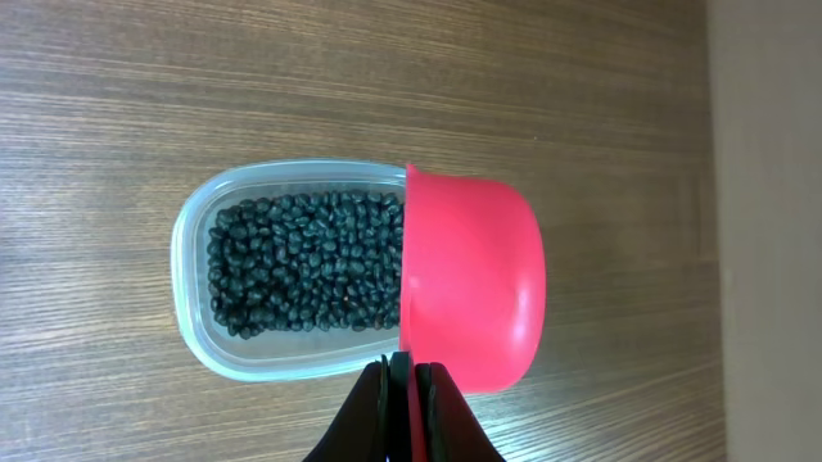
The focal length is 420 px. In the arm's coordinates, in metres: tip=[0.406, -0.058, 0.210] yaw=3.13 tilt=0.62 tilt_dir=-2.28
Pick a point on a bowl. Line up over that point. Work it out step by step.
Bowl: at (280, 354)
Where the gripper would land: (405, 383)
Offset right in the picture ≈ -0.006 m
Offset up in the picture ≈ -0.033 m (measured in the arm's xy plane; from this camera angle, the point appears above the landing spot)
Picture right, in the arm's axes = (cos(yaw), sin(yaw)) = (cos(3.13), sin(3.13)) = (-1.000, 0.012)
Picture up, in the arm's axes = (-sin(yaw), cos(yaw)) = (-0.012, -1.000)
Move = offset right × picture right + offset up × picture up = -0.006 × (-1.000, 0.012) + (-0.033) × (-0.012, -1.000) = (0.006, 0.033) m
Target = tip + move = (0.406, -0.058) + (0.006, 0.033) = (0.412, -0.025) m
Length of the move = √(0.006² + 0.033²) = 0.034 m
Lined up before the move (within 0.02 m)? 0.034 ≥ 0.02, so no
